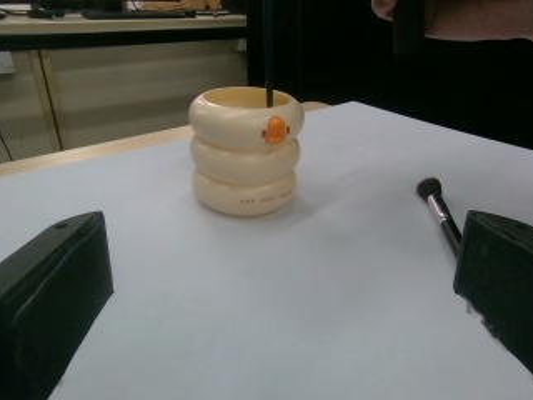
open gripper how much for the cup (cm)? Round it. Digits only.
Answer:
10
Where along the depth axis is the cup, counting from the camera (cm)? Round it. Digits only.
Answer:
29
